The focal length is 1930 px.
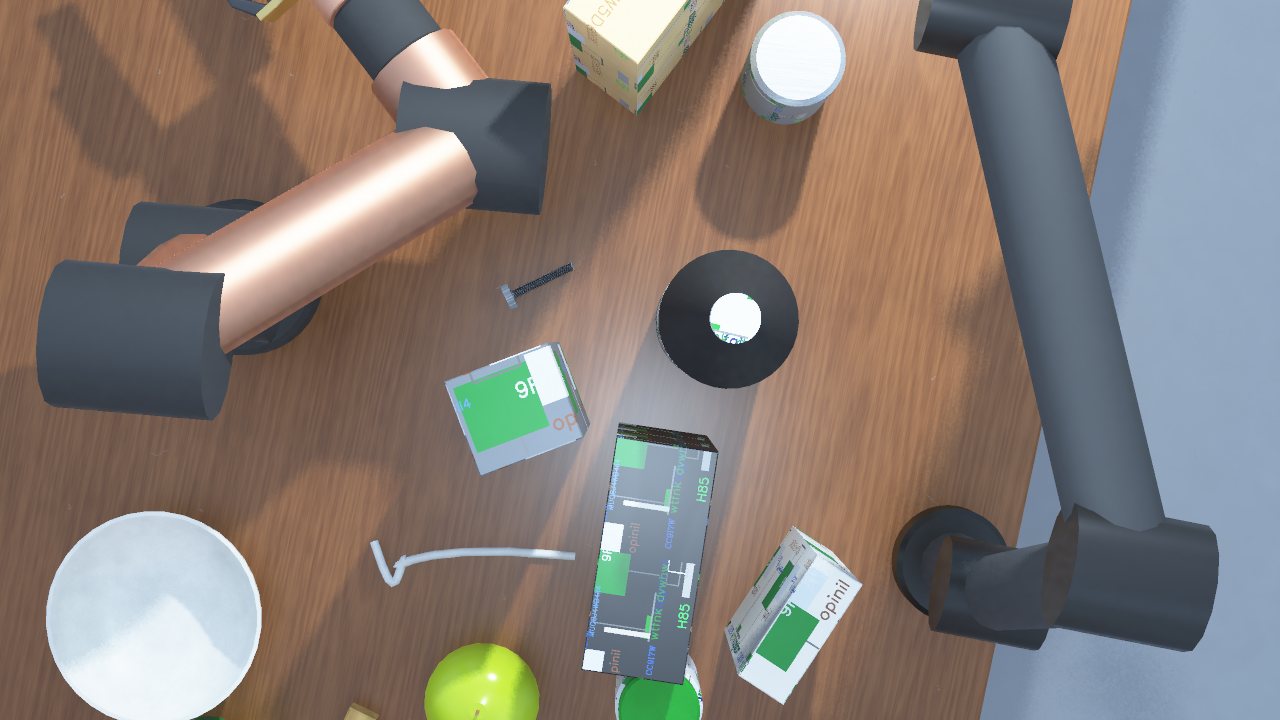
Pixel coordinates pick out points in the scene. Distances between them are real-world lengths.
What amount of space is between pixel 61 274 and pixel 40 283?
0.349 meters

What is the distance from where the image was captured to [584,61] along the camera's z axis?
136.0cm

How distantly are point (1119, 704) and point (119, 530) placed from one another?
119.3 centimetres

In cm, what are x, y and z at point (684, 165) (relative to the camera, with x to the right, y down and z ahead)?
(3.3, -14.6, 145.2)

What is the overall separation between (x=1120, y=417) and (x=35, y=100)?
881mm

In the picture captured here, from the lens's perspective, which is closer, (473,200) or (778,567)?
(473,200)

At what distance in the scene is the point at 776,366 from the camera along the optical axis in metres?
1.217

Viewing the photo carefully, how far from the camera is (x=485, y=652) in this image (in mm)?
1401

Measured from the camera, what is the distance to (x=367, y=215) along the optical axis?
120.2 cm

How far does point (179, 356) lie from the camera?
1.105 m

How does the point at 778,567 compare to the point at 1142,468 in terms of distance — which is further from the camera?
the point at 778,567

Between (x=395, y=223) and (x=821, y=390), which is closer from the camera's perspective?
(x=395, y=223)

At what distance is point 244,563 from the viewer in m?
1.405

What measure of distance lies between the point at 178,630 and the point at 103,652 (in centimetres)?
5.7

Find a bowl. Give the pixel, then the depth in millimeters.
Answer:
(153, 617), 1451 millimeters

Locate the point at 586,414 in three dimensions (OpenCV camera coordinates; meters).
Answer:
(-0.040, 0.041, 1.447)

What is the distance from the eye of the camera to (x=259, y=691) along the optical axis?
1456mm

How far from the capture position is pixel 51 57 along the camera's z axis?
4.754 ft
